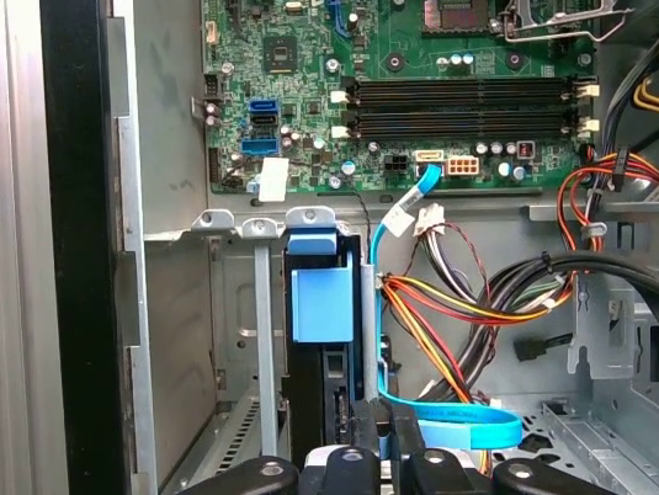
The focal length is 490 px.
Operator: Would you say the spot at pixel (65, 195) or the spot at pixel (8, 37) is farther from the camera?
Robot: The more distant is the spot at pixel (8, 37).
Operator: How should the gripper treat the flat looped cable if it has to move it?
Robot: Gently, without yanking or sharply creasing it.
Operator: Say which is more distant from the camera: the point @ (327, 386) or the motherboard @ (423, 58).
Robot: The motherboard, by depth.
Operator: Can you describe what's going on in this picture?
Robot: The view looks into an open metal computer case, with a circuit board at the top and bundles of cables on the right. A dark drive-like part with blue plastic pieces sits in a bay near the middle. The black fingers of a gripper reach in from the bottom edge, close to a looped flat cable.
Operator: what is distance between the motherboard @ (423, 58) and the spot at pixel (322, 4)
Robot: It comes to 72 millimeters.
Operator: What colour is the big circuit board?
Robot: Green.
